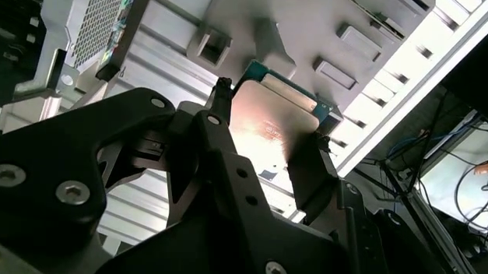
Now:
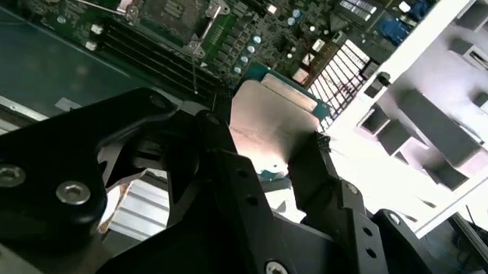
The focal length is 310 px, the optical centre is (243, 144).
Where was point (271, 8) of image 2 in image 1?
out of view
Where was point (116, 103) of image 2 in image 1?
on the gripper
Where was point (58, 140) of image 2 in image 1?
on the gripper
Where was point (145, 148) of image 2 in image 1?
on the gripper
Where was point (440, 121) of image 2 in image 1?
[267, 40]
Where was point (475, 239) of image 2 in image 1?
[433, 223]
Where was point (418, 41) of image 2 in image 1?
out of view
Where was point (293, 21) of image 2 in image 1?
out of view
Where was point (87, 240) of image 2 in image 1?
on the gripper
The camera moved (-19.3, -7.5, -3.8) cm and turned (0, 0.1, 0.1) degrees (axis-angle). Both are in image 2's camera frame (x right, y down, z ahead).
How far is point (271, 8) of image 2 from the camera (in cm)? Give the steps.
In image 1: out of view, so can't triangulate
Depth by eye ≈ 30.9 cm
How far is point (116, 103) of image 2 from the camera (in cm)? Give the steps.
In image 1: it moves with the camera, so can't triangulate
Depth by eye ≈ 9.4 cm
